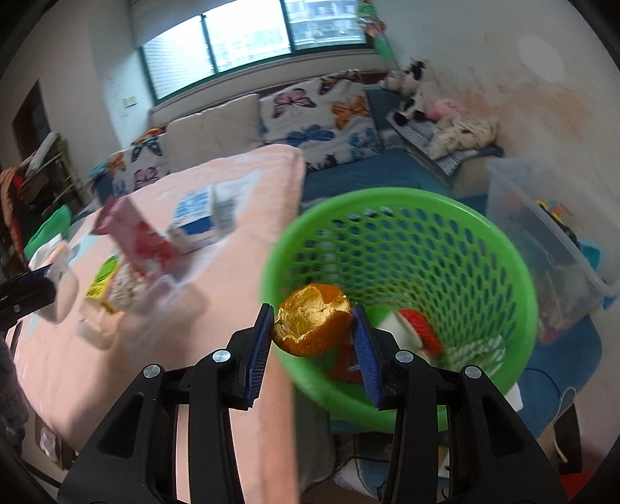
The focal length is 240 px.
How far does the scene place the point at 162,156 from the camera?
1103mm

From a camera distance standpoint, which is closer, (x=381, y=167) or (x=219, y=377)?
(x=219, y=377)

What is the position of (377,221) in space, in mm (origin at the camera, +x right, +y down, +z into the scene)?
(86, -37, 304)

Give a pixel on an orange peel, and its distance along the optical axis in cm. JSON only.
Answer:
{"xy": [312, 323], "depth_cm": 10.8}

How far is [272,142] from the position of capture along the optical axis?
1.090 meters

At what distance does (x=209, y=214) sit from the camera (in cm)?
27.3

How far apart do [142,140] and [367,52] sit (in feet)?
5.964

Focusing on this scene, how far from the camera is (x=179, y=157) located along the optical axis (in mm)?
1102

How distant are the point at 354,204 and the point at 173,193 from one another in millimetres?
419

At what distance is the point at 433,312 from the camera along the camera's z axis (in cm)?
34.8

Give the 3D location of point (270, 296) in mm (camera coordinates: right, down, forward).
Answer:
(-34, 38, 196)

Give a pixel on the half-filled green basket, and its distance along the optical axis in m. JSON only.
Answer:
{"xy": [407, 202], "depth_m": 0.282}

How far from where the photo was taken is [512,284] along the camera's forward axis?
0.181 meters

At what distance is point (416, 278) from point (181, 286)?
0.331m

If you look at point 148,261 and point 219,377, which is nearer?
point 219,377

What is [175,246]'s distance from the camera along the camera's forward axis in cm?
27.7

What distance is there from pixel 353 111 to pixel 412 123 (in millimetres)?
301

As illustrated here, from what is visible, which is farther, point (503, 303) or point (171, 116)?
point (171, 116)

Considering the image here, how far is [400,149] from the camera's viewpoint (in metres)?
1.156
